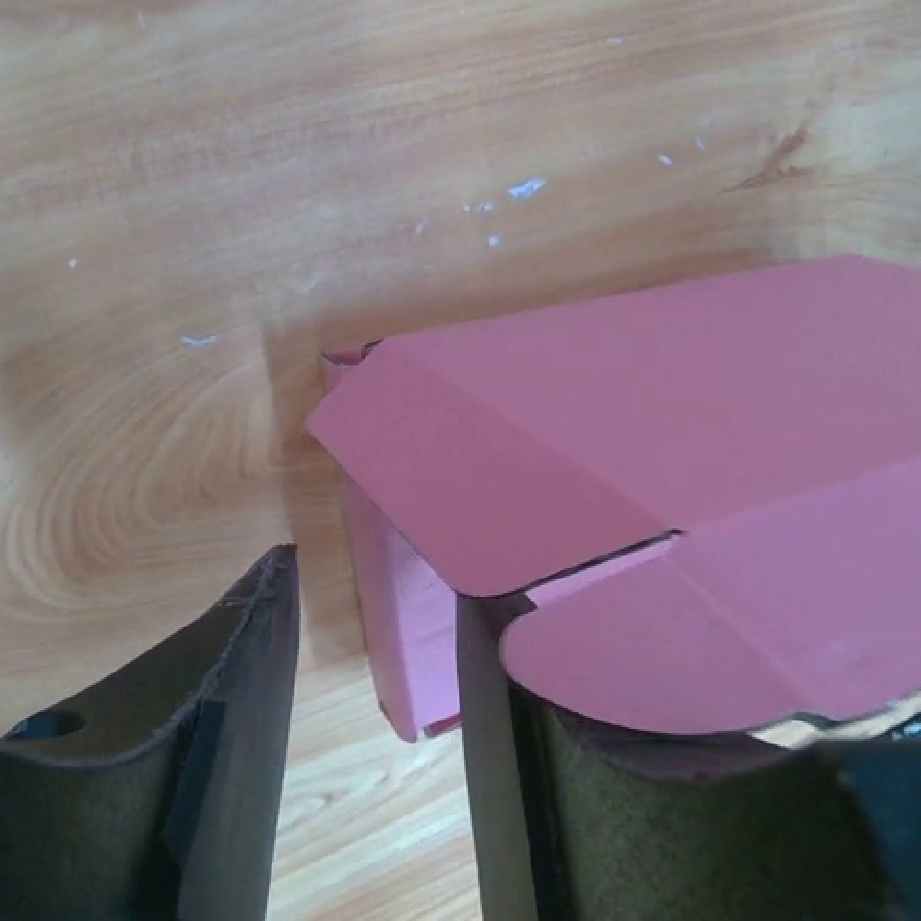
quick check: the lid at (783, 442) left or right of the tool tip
right
